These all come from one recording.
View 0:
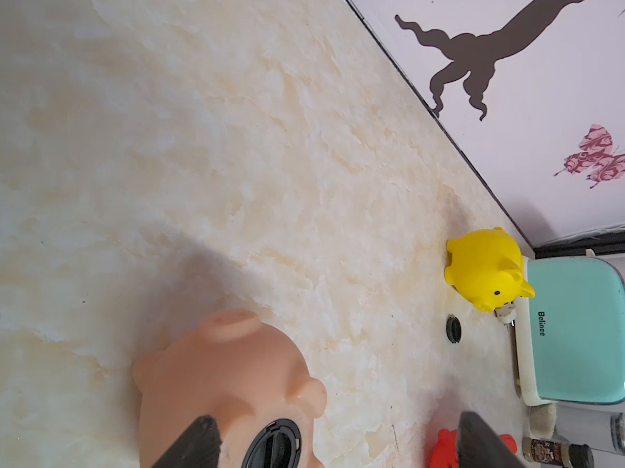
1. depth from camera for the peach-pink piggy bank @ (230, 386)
about 0.186 metres
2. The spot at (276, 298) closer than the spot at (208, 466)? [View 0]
no
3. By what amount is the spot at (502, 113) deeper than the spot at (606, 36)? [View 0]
about 0.151 metres
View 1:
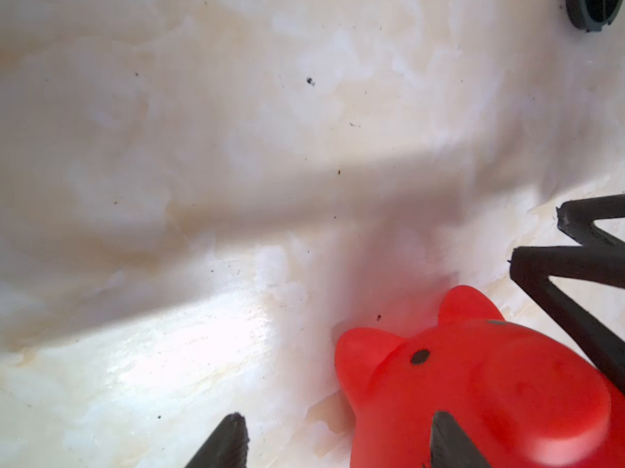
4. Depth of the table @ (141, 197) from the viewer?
about 0.111 metres
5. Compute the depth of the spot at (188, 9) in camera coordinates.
about 0.103 metres
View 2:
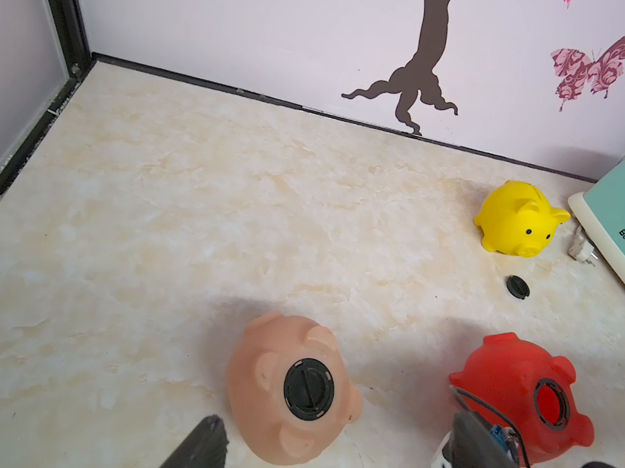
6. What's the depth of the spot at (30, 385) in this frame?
about 0.325 metres
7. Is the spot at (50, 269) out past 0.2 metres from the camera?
yes
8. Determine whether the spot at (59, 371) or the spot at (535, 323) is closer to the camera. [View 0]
the spot at (59, 371)
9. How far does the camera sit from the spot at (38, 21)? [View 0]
about 0.243 metres
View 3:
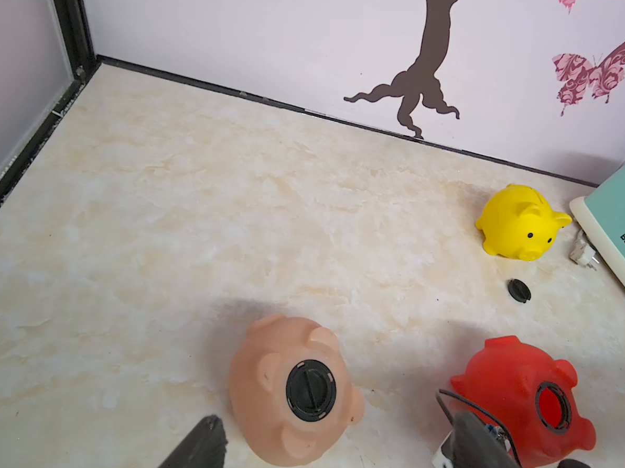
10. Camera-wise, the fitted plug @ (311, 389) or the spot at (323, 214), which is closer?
the fitted plug @ (311, 389)
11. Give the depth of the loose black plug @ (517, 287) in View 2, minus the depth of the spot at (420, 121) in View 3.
-0.207 metres
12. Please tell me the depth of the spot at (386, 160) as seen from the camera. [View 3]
about 0.650 metres
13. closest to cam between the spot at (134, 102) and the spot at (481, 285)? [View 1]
the spot at (134, 102)
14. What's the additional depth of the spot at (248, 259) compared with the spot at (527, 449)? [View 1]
about 0.038 metres
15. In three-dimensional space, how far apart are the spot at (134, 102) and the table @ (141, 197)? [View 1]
about 0.026 metres
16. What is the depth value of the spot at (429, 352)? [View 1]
about 0.123 metres
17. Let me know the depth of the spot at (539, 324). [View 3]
about 0.509 metres
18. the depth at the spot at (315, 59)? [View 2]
about 0.648 metres
